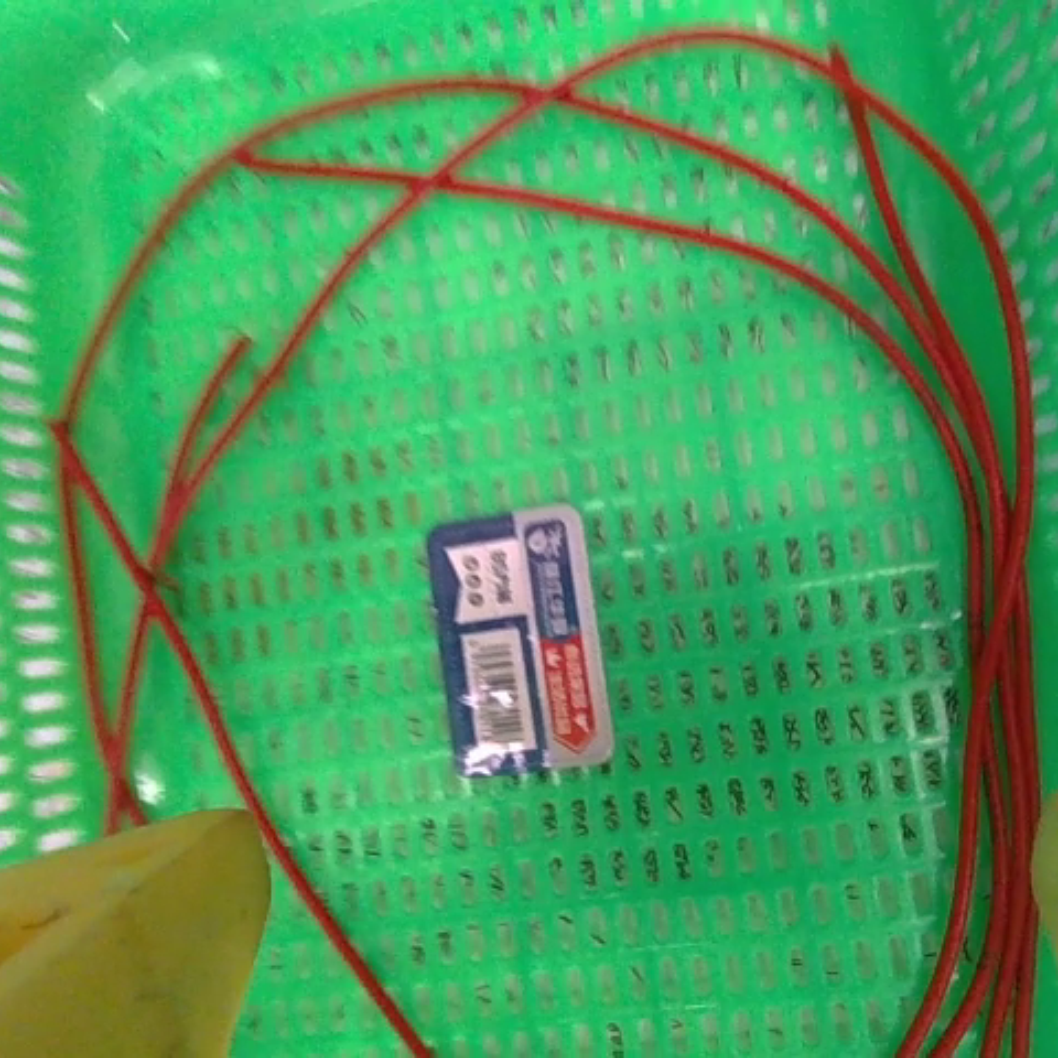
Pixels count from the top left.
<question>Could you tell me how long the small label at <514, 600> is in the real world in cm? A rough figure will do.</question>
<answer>5 centimeters</answer>
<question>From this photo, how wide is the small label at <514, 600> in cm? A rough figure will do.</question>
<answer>3 centimeters</answer>
